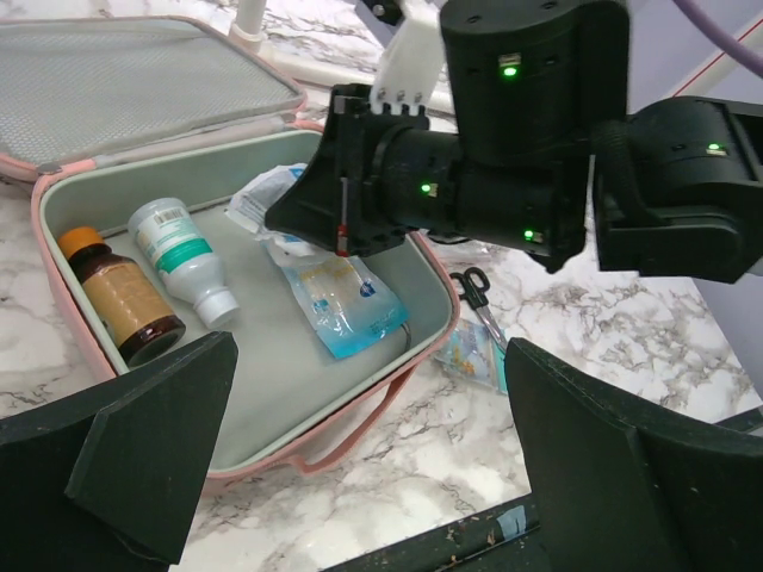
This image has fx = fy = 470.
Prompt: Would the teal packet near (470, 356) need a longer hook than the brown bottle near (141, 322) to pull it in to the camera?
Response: yes

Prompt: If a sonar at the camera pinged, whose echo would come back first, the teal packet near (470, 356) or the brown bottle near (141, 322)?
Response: the brown bottle

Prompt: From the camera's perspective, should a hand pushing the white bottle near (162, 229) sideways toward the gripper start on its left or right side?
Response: left

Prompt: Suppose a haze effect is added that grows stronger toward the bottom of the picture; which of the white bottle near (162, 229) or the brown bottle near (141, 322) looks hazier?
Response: the brown bottle

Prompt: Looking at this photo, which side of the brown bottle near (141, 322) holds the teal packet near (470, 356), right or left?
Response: right

